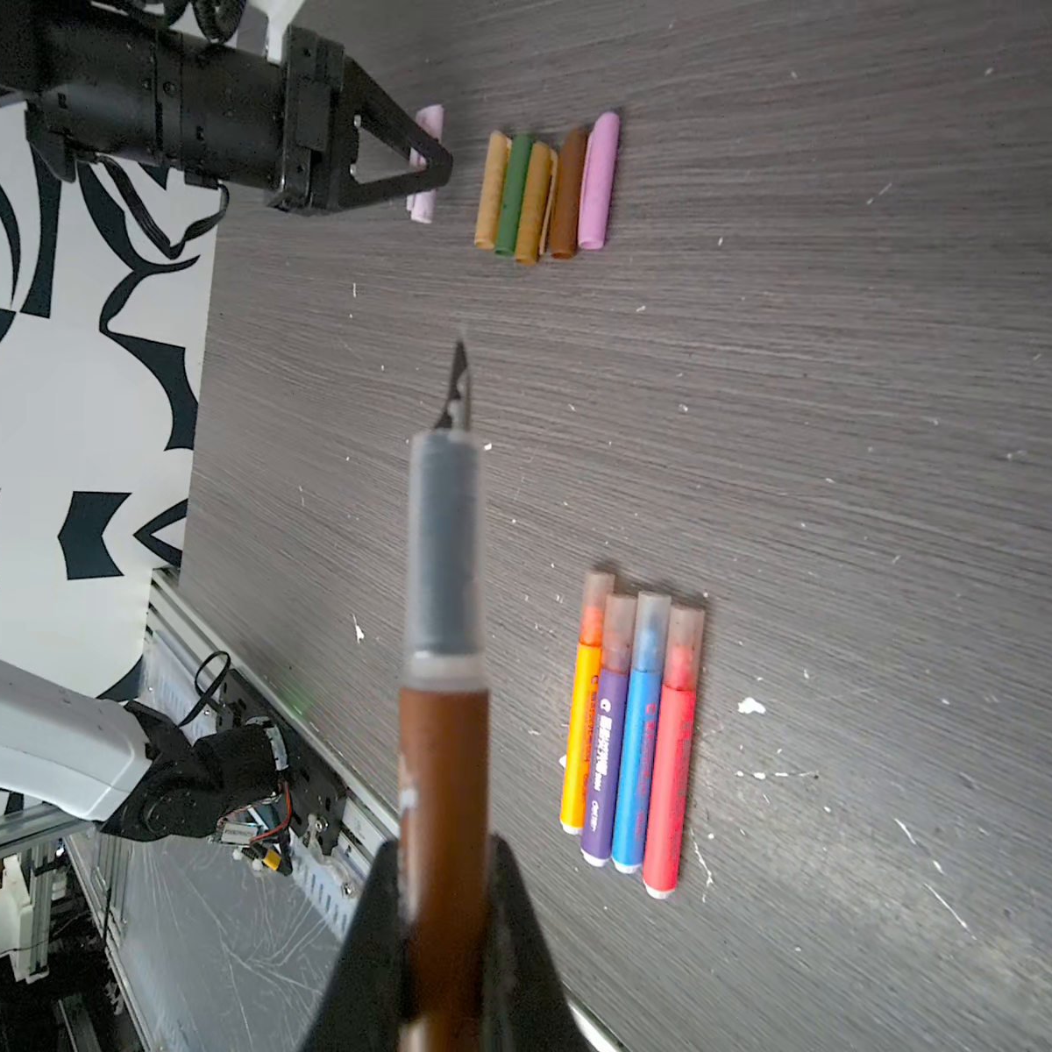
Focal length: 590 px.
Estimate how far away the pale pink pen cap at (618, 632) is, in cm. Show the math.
True size ~ 3.7 cm
Endpoints: (614, 672), (622, 595)
Apparent size = sqrt((622 - 614)**2 + (672 - 595)**2) = 77 px
Depth = focal length * true size / apparent size = 590 * 3.7 / 77 = 28.4 cm
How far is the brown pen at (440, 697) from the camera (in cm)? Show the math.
True size ~ 1.1 cm
Endpoints: (400, 697), (488, 697)
Apparent size = 488 - 400 = 88 px
Depth = focal length * true size / apparent size = 590 * 1.1 / 88 = 7.4 cm
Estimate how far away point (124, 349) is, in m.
0.64
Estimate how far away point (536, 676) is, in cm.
34.6
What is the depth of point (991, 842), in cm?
21.1
